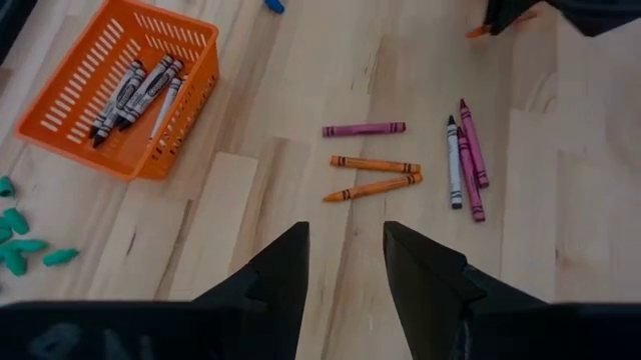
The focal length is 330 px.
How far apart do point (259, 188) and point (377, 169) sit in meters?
0.110

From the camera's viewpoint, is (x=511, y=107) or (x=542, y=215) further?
(x=511, y=107)

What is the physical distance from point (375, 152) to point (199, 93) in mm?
173

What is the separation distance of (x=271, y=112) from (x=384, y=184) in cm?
13.0

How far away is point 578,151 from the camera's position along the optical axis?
30.8 cm

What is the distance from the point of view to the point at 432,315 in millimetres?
72

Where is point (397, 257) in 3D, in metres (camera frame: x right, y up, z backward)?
(0.021, -0.021, -0.093)

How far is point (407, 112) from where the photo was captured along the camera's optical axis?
320mm

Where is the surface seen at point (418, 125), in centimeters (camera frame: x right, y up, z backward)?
(9.3, 5.6, -31.6)

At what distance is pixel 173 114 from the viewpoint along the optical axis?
0.262 metres

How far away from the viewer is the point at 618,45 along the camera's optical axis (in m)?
0.341

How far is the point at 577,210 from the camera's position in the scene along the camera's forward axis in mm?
292

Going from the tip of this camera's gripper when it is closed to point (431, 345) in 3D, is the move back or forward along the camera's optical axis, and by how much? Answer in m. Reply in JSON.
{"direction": "back", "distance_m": 0.036}

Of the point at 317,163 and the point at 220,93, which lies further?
the point at 220,93

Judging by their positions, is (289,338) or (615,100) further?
(615,100)

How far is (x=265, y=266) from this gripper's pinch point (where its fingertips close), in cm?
4.4

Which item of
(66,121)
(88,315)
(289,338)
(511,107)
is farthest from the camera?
(511,107)

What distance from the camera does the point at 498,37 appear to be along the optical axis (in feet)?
1.132

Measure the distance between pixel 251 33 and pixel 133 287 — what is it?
27.5 centimetres

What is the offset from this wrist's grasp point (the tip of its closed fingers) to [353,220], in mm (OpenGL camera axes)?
(17, -14, -181)

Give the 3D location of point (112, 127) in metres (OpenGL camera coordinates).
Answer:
(-0.202, 0.054, -0.309)

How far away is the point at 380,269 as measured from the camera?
279 millimetres

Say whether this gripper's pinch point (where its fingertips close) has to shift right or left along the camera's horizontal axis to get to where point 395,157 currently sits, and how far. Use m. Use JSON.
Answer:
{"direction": "right", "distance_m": 0.058}

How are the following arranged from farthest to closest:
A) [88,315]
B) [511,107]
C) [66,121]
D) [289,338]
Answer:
[511,107]
[66,121]
[289,338]
[88,315]

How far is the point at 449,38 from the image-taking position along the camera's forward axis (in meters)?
0.345

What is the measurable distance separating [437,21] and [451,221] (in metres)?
0.220

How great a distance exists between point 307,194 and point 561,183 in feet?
0.774
